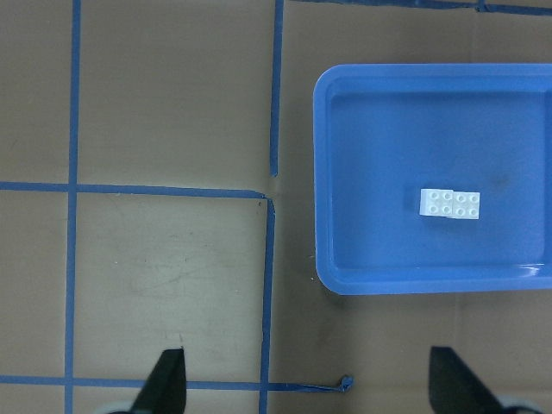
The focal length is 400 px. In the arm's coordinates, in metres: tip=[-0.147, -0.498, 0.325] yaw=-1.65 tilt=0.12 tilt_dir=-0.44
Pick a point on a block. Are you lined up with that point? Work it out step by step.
Block: pixel (435, 202)
Spot straight below the gripper: (279, 255)
Gap right in the picture: about 0.187 m
Gap up in the picture: about 0.062 m
Picture right, in the arm's axes = (cos(yaw), sin(yaw)) = (cos(-1.65), sin(-1.65)) = (-0.079, -0.997)
Picture up, in the arm's axes = (-sin(yaw), cos(yaw)) = (0.997, -0.079)
Move = gap right * picture right + gap up * picture up = 0.187 * (-0.079, -0.997) + 0.062 * (0.997, -0.079) = (0.047, -0.191) m
New position = tip + move = (-0.147, -0.498) + (0.047, -0.191) = (-0.100, -0.689) m
Length of the move = sqrt(0.047^2 + (-0.191)^2) = 0.197 m
Lined up (within 0.02 m)? 0.197 >= 0.02, so no
